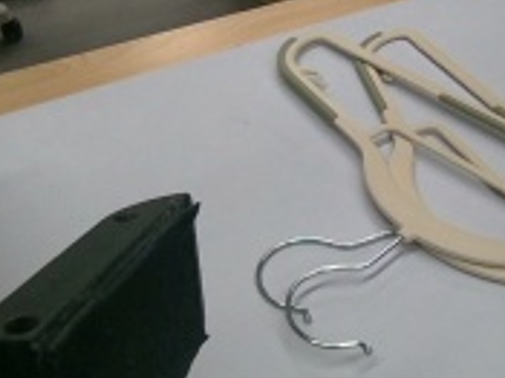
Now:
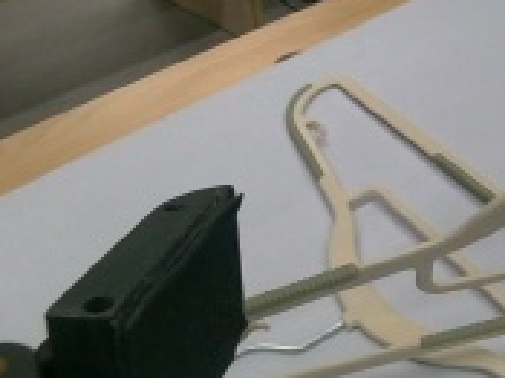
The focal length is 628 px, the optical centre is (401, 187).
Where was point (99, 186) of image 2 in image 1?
[174, 93]
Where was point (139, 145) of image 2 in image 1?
[215, 65]
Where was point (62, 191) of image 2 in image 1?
[139, 94]
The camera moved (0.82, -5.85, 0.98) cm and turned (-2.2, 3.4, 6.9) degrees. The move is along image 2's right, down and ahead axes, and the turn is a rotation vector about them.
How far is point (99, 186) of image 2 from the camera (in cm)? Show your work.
Same point in image 1: (174, 93)
Lens distortion: small
Corrected for the turn = (174, 93) rotated by (2.2, -3.4, -6.9) degrees = (118, 97)
Shift in y = 97 - 186 = -89 px
Pixels from centre = 97 - 187 = -90 px
Depth = (focal length · move down - pixels from centre · move ahead) / shift = (628 · (-5.85) - (-90) · 0.98) / (-89) = (-3673.8 - (-88.2)) / (-89) = -3585.6 / (-89) = 40.3 cm
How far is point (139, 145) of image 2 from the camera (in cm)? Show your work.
Same point in image 1: (215, 65)
Lens distortion: small
Corrected for the turn = (215, 65) rotated by (2.2, -3.4, -6.9) degrees = (157, 63)
Shift in y = 63 - 145 = -82 px
Pixels from centre = 63 - 187 = -124 px
Depth = (focal length · move down - pixels from centre · move ahead) / shift = (628 · (-5.85) - (-124) · 0.98) / (-82) = (-3673.8 - (-121.52)) / (-82) = -3552.28 / (-82) = 43.3 cm
